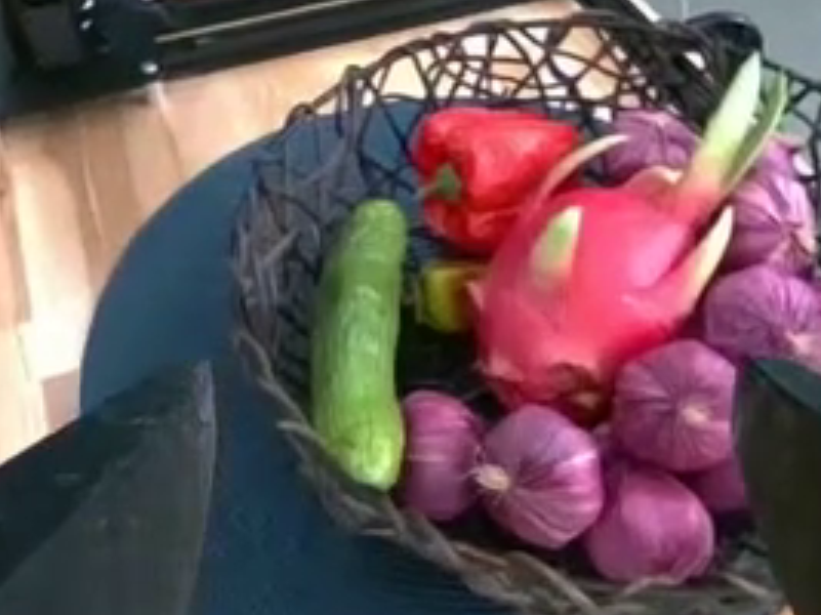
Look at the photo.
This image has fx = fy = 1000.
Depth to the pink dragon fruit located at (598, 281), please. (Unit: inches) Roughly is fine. It's roughly 15 inches from the lens.
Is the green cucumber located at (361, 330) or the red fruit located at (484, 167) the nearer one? Going with the green cucumber.
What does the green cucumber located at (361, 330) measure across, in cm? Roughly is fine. Approximately 3 centimetres.
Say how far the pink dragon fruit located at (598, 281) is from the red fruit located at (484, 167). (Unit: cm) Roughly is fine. Estimated: 10 centimetres.
